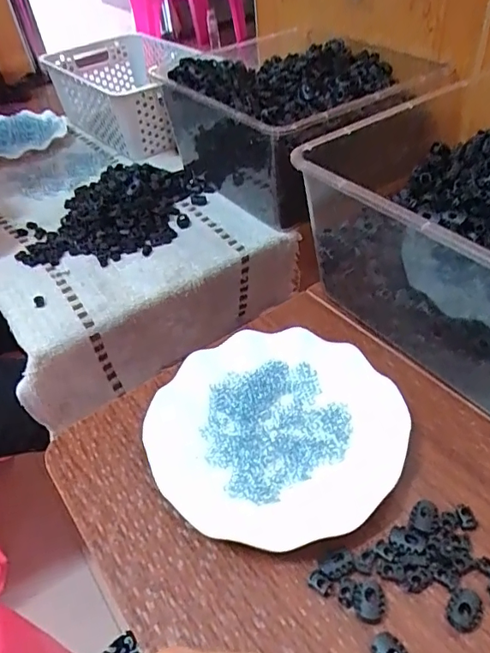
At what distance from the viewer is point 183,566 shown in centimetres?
32.9

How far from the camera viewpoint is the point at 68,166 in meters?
0.789

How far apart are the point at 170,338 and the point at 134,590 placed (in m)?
0.335

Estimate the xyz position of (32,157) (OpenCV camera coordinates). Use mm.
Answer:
(-334, -265, 793)

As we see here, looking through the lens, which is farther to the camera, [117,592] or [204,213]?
[204,213]

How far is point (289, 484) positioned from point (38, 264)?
424mm

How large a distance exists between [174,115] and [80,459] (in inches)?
21.05

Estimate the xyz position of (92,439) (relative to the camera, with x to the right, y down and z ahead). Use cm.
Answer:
(-12.2, 9.0, 40.3)

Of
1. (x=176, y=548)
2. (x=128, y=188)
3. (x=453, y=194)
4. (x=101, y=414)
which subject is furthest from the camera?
(x=128, y=188)

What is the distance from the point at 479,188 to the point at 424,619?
1.200 ft

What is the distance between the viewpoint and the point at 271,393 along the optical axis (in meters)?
0.407

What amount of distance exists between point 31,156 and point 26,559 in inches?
26.29

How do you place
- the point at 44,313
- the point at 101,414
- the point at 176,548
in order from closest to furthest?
the point at 176,548, the point at 101,414, the point at 44,313

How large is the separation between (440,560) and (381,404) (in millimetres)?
112

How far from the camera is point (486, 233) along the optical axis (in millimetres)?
457

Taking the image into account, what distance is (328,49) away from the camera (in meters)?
0.670

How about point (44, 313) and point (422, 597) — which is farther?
point (44, 313)

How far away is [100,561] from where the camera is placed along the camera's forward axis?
333mm

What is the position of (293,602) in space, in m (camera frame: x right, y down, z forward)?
(0.029, 0.168, 0.308)

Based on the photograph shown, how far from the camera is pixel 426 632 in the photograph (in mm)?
293

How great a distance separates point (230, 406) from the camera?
0.402 m

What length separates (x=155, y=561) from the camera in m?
0.333

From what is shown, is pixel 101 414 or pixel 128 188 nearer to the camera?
pixel 101 414
